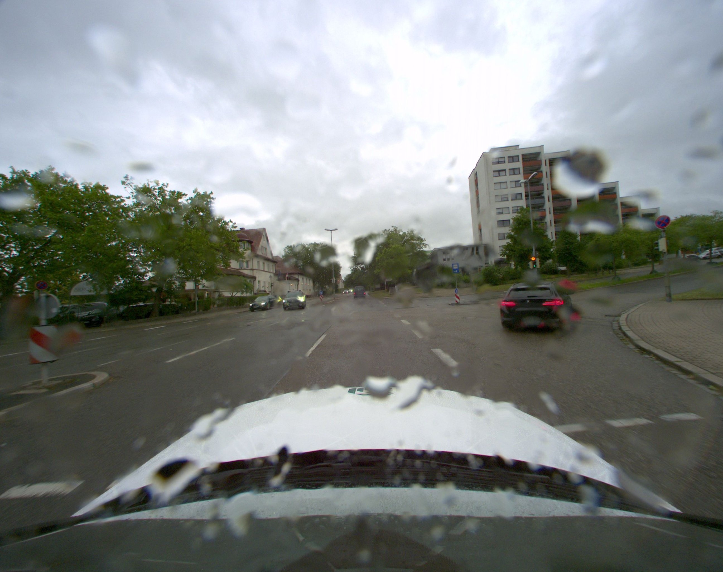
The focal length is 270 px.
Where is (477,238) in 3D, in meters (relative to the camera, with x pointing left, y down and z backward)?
(-26.82, -11.03, -65.45)

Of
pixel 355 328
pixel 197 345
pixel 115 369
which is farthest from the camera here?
pixel 355 328

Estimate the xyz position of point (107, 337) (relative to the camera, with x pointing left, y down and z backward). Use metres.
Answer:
(4.68, 0.95, -4.89)

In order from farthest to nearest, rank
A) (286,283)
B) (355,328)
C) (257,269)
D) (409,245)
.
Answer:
1. (409,245)
2. (286,283)
3. (257,269)
4. (355,328)

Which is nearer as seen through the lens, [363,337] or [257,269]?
[363,337]

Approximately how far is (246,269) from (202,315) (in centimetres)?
2281

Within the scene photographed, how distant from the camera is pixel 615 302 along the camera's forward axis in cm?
1458

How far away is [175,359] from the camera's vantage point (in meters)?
6.68

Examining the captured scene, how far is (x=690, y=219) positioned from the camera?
105 ft

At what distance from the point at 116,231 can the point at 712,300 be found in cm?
3227

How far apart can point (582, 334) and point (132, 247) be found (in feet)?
96.9

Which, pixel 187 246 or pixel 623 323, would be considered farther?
pixel 187 246

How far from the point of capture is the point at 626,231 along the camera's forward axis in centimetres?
2608

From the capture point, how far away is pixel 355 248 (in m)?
62.1

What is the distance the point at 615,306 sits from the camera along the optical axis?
42.6 feet

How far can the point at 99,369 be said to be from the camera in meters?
4.78

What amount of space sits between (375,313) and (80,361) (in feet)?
42.8

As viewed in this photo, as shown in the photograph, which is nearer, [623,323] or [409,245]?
[623,323]

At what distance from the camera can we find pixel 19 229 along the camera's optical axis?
19034 mm

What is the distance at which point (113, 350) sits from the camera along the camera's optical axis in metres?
4.92

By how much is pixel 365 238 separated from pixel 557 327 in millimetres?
59852

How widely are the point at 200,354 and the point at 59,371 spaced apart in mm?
2727

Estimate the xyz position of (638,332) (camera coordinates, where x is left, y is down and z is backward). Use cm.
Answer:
(-706, 124, -702)
